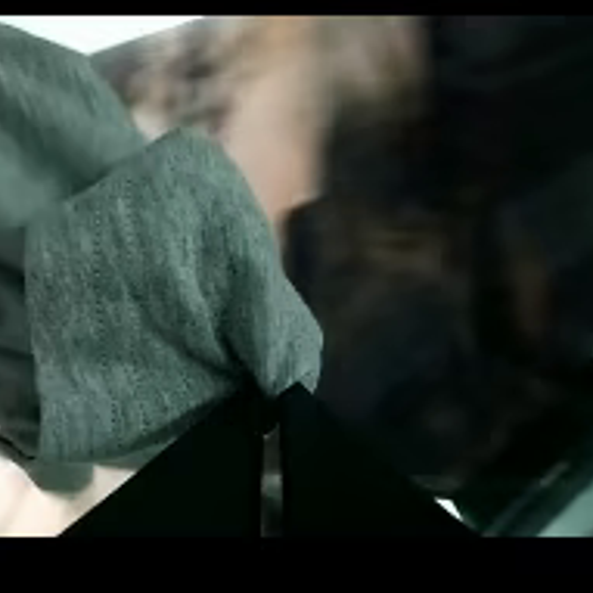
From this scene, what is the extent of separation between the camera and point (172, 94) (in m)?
0.348

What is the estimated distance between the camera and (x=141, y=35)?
34.1cm

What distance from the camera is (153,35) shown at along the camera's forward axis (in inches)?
13.51

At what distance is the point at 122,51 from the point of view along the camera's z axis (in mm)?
336

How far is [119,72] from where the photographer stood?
13.21 inches

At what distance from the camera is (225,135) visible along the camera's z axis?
0.362m

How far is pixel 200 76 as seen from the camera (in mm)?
355
